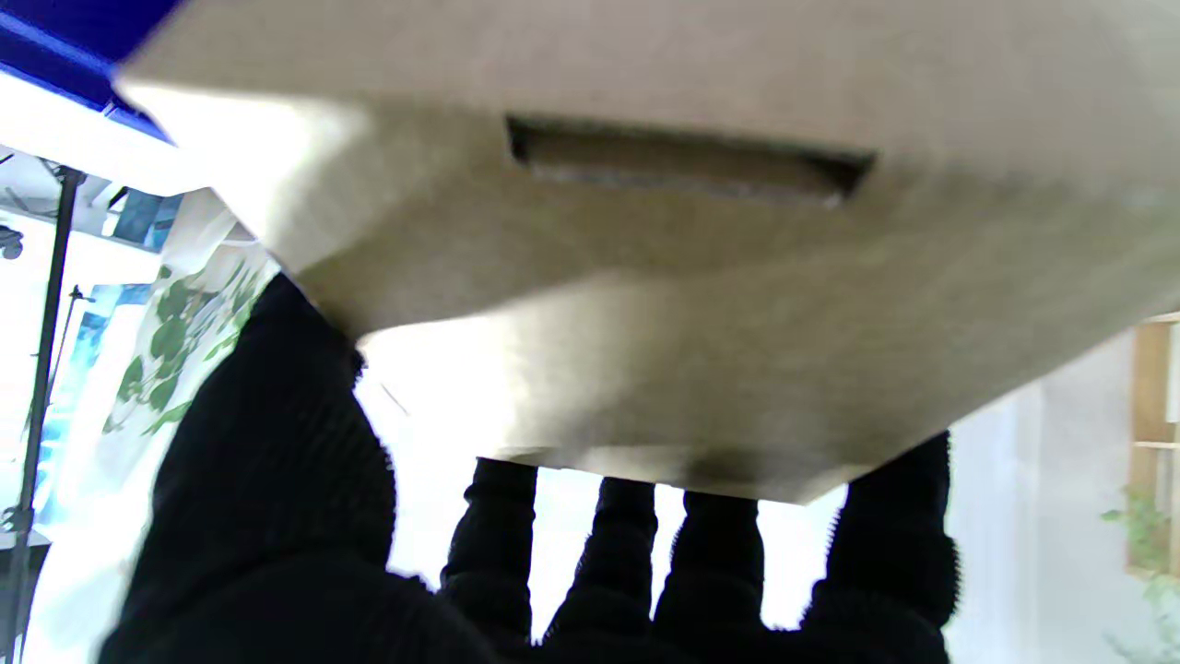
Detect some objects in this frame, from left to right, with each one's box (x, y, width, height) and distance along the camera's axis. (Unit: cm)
green leafy plant: [103, 260, 157, 174]; 81.6 cm
green leafy plant: [1102, 490, 78, 174]; 42.1 cm

